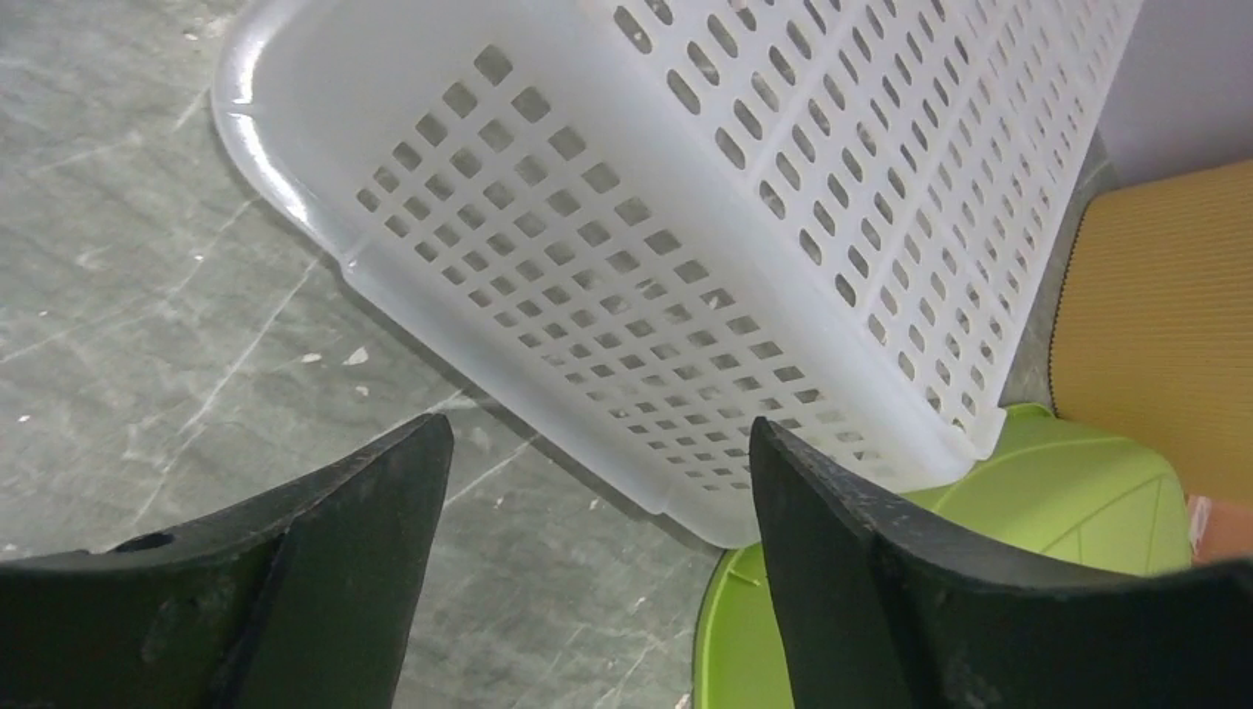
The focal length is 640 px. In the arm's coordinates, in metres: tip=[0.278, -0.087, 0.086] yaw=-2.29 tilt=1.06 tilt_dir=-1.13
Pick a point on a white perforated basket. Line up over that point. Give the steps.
White perforated basket: at (693, 207)
Where the gripper would land: (467, 417)
Offset right in the picture ~ 0.006 m
Offset up in the picture ~ 0.049 m
Picture right, in the arm's axes = (cos(yaw), sin(yaw)) = (cos(-2.29), sin(-2.29)) = (-0.659, -0.752)
Picture up, in the arm's axes = (-sin(yaw), cos(yaw)) = (0.752, -0.659)
Move = offset right * picture right + offset up * picture up = 0.006 * (-0.659, -0.752) + 0.049 * (0.752, -0.659) = (0.033, -0.037) m
Target = tip + move = (0.278, -0.087) + (0.033, -0.037) = (0.311, -0.124) m
Length of the move = sqrt(0.033**2 + (-0.037)**2) = 0.050 m
Lined up to begin with (within 0.02 m)? 0.050 >= 0.02, so no
